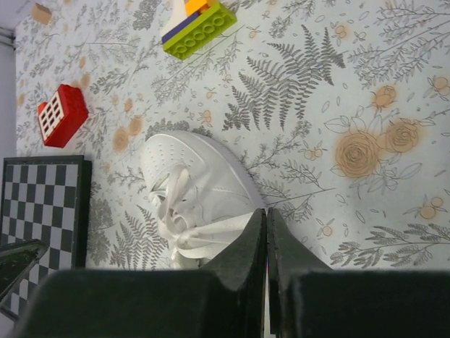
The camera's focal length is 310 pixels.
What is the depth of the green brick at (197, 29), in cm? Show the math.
Physical size ≈ 3.2 cm
Edges: (192, 22), (207, 43)
Apparent size = √((207 - 192)² + (43 - 22)²) = 26 px
Distance from the camera = focal length × physical size / apparent size = 310 × 3.2 / 26 = 38.2 cm
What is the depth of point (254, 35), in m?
0.36
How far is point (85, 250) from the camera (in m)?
0.51
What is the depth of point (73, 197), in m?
0.50
